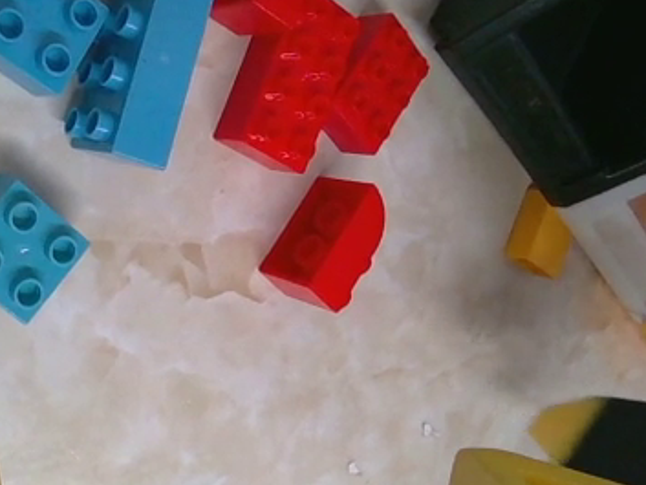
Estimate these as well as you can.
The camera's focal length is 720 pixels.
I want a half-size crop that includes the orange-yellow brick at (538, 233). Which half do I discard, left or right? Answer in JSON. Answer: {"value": "left"}
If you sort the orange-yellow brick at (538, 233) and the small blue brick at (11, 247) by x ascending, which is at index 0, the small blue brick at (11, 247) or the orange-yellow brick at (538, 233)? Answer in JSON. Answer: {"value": "the small blue brick"}
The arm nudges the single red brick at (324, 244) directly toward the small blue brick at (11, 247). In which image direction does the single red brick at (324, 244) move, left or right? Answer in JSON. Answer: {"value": "left"}
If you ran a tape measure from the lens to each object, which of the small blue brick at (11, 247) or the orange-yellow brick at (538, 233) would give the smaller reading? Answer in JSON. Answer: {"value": "the small blue brick"}
